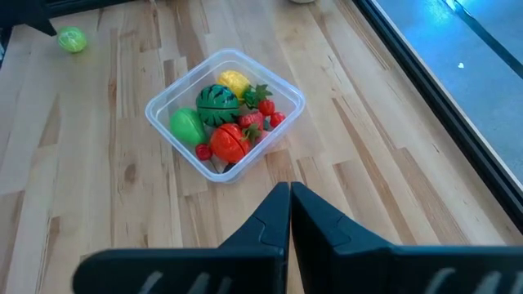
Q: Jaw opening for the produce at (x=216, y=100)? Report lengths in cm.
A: Around 5.8 centimetres, I'd say.
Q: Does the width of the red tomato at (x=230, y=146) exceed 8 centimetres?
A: No
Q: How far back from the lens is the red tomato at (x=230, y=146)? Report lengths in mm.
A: About 350 millimetres.
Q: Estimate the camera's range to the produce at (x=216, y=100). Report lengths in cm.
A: Looks like 36.5 centimetres.
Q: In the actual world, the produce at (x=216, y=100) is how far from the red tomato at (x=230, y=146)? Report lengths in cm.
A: About 6.7 centimetres, straight-line.
